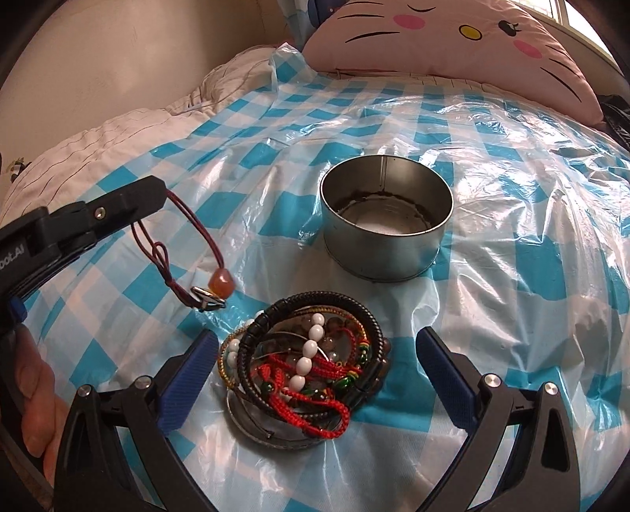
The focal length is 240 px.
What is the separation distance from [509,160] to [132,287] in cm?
47.2

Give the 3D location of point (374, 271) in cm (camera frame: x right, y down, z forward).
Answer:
(4.1, 0.5, 16.6)

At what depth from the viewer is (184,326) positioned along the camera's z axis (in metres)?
0.14

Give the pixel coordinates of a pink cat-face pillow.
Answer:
[452, 34]

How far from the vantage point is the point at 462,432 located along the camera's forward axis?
3.22 inches

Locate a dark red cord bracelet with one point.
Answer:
(189,252)

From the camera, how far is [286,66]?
1.711 feet

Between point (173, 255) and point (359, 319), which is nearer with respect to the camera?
point (359, 319)

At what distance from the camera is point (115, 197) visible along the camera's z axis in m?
0.08

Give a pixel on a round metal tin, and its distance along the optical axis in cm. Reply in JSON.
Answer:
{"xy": [387, 218], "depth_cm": 20.3}

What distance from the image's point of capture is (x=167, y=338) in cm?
13.0

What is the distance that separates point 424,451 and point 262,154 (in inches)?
14.10

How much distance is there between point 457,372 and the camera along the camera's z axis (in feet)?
0.24

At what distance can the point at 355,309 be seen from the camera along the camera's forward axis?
13.7 centimetres

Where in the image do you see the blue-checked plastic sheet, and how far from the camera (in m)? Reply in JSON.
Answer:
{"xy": [512, 236], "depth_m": 0.152}

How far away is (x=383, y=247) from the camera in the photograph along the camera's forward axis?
5.71 inches

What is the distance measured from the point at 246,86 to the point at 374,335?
0.69 m

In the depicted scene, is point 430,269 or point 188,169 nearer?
point 430,269

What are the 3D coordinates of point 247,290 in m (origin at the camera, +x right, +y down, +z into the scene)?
(-0.052, 0.020, 0.178)

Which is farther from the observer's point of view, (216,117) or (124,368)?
(216,117)

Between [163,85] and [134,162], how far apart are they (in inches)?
21.33
